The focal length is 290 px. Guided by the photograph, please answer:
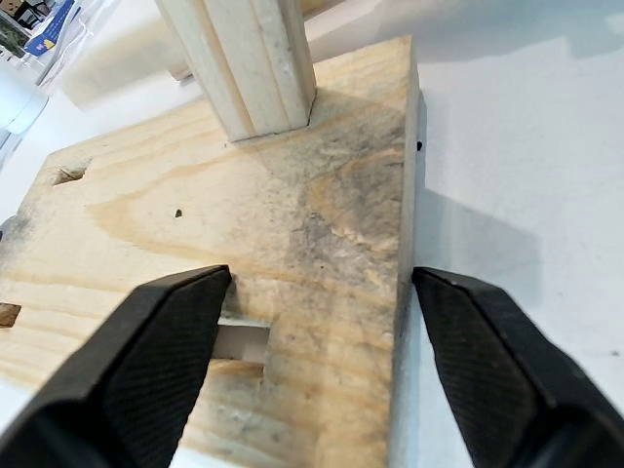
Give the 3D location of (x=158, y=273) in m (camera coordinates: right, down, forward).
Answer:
(-0.062, 0.007, 0.115)

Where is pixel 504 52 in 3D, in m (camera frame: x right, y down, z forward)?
(0.085, -0.093, 0.135)

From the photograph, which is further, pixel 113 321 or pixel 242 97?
pixel 242 97

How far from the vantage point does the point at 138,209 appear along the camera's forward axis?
139mm

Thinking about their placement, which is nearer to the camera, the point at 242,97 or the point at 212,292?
the point at 212,292

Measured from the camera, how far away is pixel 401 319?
3.27 inches

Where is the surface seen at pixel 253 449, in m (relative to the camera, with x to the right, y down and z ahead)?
(-0.017, 0.052, 0.079)

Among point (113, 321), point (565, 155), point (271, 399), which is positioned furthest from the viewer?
point (565, 155)

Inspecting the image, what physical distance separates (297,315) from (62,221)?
6.19 inches

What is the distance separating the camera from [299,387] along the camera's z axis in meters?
0.08

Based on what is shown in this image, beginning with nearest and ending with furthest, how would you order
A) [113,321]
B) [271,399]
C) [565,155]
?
[113,321] < [271,399] < [565,155]

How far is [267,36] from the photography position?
0.320ft

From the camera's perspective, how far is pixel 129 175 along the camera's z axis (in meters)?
0.15

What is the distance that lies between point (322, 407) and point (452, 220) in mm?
82

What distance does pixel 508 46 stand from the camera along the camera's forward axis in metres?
0.14

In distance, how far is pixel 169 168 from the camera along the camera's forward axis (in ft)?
0.46

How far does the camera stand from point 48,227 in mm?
166

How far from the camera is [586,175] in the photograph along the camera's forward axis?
101mm

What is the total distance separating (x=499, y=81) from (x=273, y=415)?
0.522 feet

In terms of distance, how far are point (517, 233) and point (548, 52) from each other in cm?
8.9

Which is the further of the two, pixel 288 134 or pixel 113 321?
pixel 288 134

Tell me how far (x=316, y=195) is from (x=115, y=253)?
9.6 centimetres

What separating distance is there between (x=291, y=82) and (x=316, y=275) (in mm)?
69
